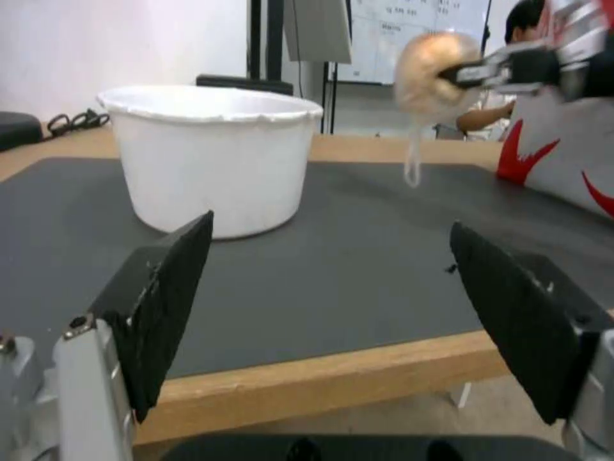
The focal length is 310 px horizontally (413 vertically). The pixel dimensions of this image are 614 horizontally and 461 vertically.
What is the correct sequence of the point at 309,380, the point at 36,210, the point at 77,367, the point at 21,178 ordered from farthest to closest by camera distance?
the point at 21,178
the point at 36,210
the point at 309,380
the point at 77,367

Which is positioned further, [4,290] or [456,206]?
[456,206]

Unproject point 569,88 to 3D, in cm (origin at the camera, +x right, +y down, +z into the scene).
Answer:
(28.7, -11.6, 33.3)

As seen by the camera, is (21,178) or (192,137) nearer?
(192,137)

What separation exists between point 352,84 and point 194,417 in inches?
114.64

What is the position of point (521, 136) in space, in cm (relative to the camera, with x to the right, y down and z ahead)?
(37.3, -12.3, 53.0)

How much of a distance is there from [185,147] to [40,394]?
221 millimetres

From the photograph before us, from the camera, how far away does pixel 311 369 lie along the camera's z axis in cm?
20.2

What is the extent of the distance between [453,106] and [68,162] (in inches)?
21.89

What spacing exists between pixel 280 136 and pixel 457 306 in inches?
7.85

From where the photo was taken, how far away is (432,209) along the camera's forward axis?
0.437m

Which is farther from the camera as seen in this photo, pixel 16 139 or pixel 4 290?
pixel 16 139

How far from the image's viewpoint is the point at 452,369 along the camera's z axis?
0.733 ft

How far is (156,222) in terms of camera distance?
31.1 centimetres

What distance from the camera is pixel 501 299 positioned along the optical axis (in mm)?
99

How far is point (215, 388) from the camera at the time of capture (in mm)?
186

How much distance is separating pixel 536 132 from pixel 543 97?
0.142 feet

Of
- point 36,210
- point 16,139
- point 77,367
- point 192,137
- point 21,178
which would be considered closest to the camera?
point 77,367

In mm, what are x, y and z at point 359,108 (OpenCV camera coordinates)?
(533, -910, 3071)

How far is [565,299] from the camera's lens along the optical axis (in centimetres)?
8.1

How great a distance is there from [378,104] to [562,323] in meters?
3.256

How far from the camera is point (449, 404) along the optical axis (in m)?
1.253

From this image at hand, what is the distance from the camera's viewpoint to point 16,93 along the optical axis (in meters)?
0.664
